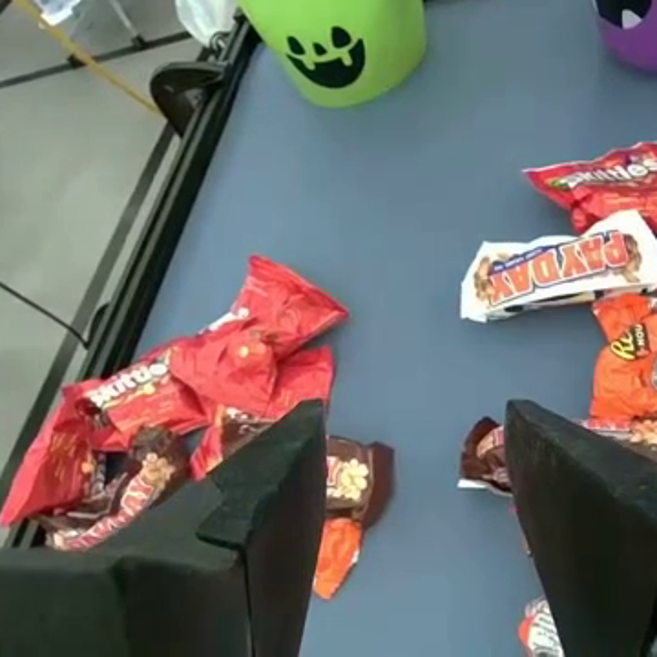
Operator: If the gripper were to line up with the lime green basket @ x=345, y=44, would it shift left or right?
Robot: left
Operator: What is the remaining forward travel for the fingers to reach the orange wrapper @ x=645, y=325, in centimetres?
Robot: 14.7 cm
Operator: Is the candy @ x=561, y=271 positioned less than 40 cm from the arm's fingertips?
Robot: yes
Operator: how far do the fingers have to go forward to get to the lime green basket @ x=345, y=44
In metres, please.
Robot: 0.346 m
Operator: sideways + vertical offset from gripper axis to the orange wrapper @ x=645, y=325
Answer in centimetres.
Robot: 11.2 cm right and 2.9 cm down
